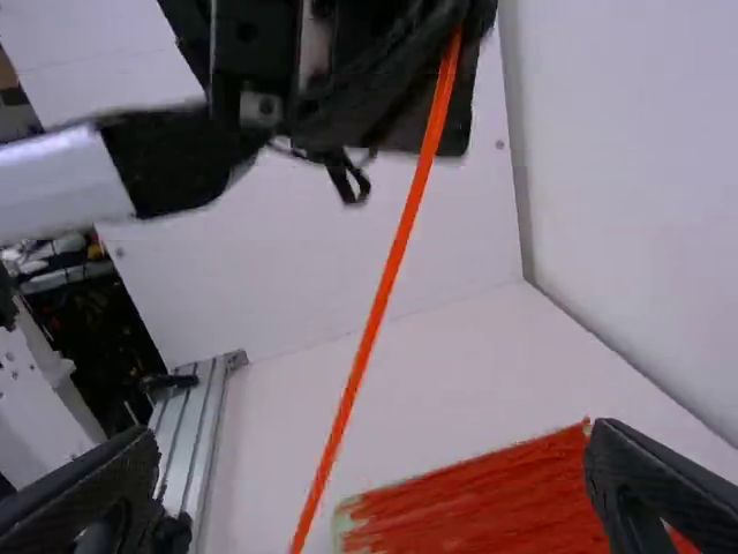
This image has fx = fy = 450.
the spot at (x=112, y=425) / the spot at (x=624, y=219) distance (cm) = 166.2
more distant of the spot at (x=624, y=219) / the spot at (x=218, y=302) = spot at (x=218, y=302)
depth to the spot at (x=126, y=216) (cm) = 25.3
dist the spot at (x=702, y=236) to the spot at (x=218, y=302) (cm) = 77.5
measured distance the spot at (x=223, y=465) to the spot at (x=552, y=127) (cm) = 77.0
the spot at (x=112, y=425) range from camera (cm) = 155.7
